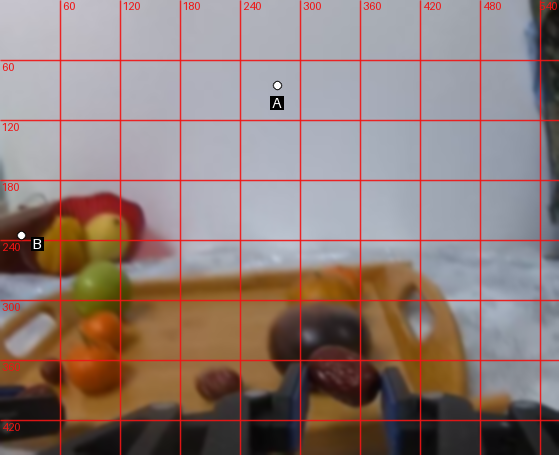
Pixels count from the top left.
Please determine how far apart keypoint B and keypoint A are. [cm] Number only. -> 50.6
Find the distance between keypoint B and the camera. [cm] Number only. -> 63.9
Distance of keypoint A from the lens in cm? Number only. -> 70.5
